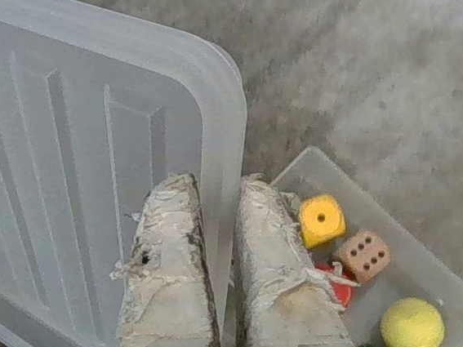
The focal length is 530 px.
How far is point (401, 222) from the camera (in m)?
0.656
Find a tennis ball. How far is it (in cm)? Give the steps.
Pixel: (413, 322)
Edges: (386, 311), (438, 345)
Size in the image = √((438 - 386)² + (345 - 311)²) = 62 px
Physical size ≈ 6.4 cm
Distance from the camera = focal length × physical size / size in the image = 530 × 6.4 / 62 = 54.7 cm
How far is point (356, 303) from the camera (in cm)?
62.7
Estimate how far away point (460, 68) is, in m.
0.693
